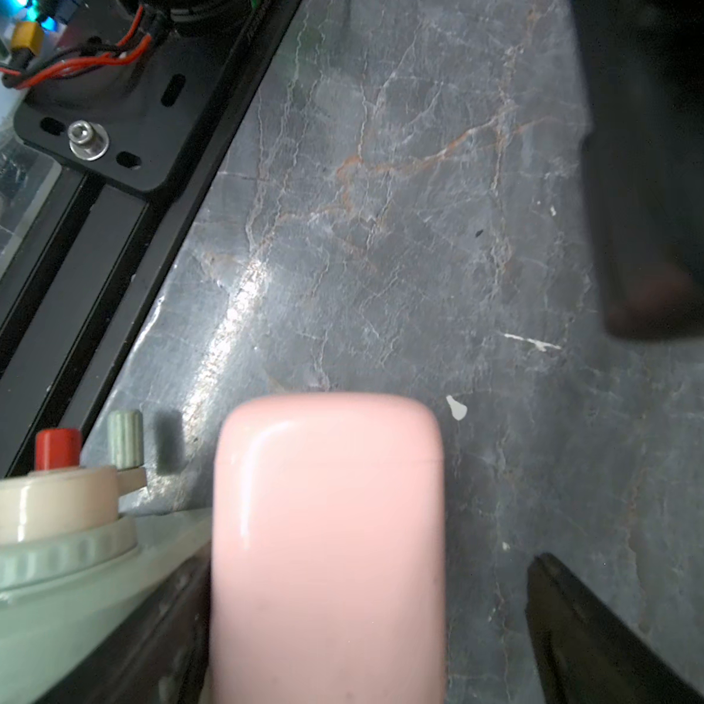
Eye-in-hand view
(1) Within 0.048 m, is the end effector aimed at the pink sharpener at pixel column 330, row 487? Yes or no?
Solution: Yes.
